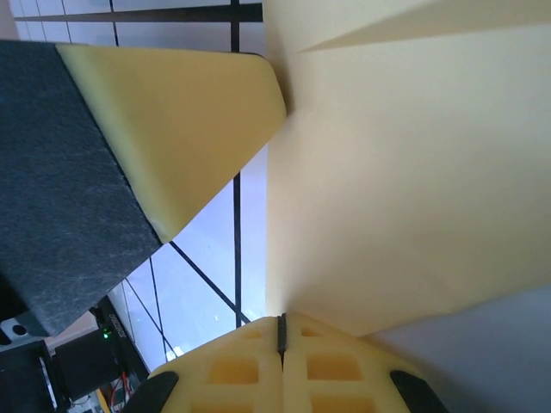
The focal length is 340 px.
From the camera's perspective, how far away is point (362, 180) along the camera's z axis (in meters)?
0.068

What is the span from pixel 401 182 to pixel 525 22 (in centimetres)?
2.8

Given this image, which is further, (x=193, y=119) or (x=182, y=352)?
(x=182, y=352)

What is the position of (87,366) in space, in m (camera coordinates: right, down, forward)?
(-0.202, 0.168, 0.363)

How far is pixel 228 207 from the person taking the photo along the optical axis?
11.5 centimetres

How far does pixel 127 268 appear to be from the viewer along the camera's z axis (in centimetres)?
6.4

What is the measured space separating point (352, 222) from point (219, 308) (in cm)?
9.2

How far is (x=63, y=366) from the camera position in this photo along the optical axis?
35.2 cm

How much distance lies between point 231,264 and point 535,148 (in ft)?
0.326

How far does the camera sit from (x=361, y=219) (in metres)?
0.071

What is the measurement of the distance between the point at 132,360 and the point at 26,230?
0.365 meters

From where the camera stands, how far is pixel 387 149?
61 mm

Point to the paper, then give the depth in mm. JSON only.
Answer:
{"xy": [405, 189], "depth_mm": 61}

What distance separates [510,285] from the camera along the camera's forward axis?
51mm

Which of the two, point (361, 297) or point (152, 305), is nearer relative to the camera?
point (361, 297)

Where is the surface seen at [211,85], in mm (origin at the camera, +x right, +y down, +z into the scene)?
(-12, -23, 63)

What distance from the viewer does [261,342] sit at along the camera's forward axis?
0.247 ft

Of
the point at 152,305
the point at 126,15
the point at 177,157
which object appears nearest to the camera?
the point at 177,157
